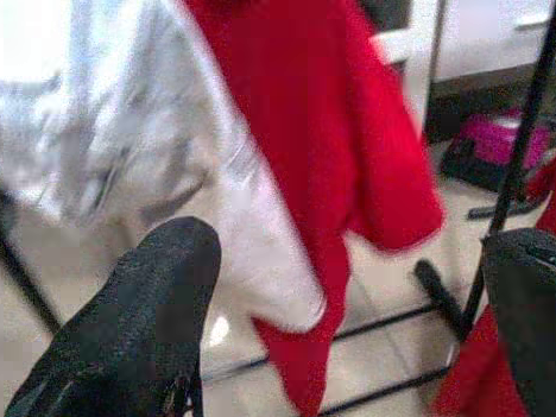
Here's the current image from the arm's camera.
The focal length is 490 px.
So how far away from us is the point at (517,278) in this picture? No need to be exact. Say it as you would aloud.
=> Eighty-five millimetres
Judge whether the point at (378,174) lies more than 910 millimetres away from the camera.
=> Nope
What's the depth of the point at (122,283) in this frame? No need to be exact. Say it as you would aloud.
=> Seventy-five millimetres
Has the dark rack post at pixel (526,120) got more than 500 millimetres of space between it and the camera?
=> Yep
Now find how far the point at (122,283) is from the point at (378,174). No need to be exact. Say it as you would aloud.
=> Three hundred nineteen millimetres
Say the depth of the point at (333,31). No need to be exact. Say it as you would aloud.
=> Three hundred thirty-six millimetres
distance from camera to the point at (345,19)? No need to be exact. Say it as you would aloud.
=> Three hundred twenty-seven millimetres
